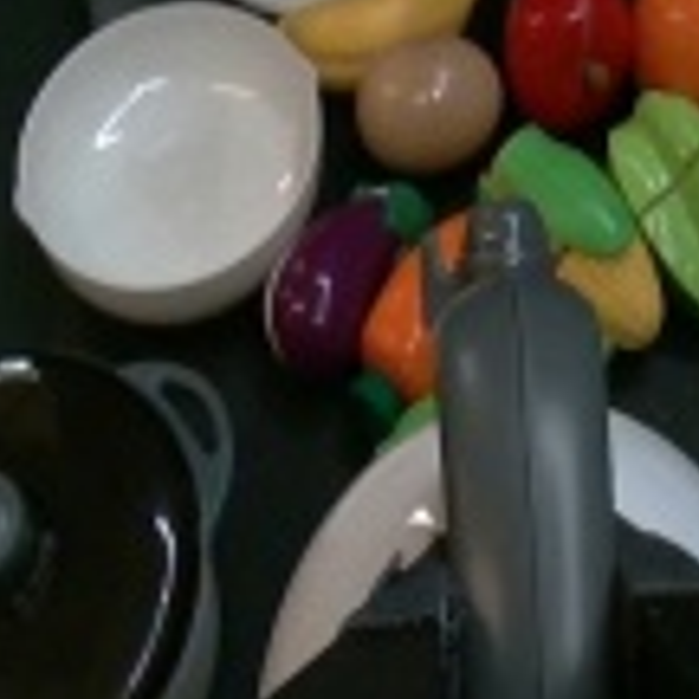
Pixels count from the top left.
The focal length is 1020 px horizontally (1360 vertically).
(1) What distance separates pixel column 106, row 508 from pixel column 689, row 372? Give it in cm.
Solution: about 21.1 cm
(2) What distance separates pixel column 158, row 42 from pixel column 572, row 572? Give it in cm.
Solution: about 35.4 cm
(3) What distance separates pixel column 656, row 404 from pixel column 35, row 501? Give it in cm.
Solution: about 21.5 cm
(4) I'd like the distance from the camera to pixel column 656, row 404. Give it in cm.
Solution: about 36.9 cm
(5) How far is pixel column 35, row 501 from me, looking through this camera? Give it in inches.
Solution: about 11.9 in
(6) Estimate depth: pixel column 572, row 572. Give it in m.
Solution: about 0.109 m
